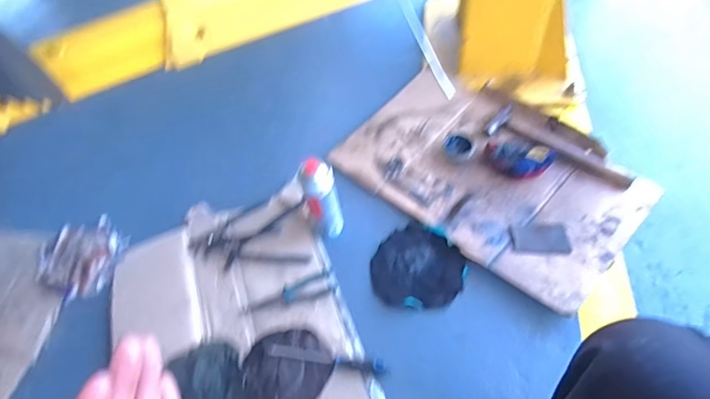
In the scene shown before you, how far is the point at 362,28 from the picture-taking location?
50.93 inches

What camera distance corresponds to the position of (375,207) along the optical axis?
1.009 m

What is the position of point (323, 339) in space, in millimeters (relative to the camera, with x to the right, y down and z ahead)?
(-60, 268, 847)

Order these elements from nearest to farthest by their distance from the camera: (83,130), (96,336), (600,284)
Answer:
(600,284) → (96,336) → (83,130)

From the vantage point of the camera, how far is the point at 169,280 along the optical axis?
967 mm

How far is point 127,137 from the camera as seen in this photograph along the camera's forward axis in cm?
123.0

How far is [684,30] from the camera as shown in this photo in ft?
4.602

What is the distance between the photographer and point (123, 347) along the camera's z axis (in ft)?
0.845

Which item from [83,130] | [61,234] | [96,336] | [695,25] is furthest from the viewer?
[695,25]

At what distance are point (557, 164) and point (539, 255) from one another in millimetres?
253

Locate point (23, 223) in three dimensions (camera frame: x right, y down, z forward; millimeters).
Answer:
(-837, 60, 1112)

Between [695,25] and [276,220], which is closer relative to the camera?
[276,220]

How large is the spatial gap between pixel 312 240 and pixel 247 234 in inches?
6.07

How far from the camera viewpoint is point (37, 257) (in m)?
1.038

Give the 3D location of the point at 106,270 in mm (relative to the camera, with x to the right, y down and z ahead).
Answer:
(-571, 163, 1011)

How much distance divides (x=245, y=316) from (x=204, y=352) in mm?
101

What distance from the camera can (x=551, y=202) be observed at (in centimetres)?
97.8

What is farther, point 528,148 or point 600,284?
point 528,148

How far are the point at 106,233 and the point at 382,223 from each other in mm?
673

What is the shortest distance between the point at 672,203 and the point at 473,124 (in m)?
0.462

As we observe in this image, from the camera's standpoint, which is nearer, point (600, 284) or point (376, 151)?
point (600, 284)

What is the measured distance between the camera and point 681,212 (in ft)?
3.051

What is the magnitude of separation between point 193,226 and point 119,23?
0.450 meters
